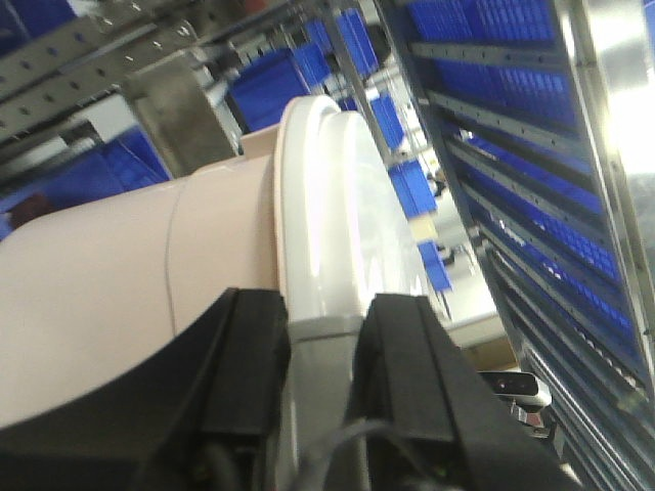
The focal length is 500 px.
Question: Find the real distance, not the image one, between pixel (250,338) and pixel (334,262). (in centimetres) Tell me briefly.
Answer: Just about 3.2 cm.

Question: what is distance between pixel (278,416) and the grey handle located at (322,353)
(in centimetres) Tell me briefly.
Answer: Looks like 2.3 cm.

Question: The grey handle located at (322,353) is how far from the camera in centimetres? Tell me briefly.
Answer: Roughly 11.3 cm from the viewpoint.

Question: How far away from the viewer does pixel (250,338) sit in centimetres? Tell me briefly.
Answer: Approximately 9.4 cm.

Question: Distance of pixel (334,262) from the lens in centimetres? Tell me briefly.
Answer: It's about 11.9 cm away.

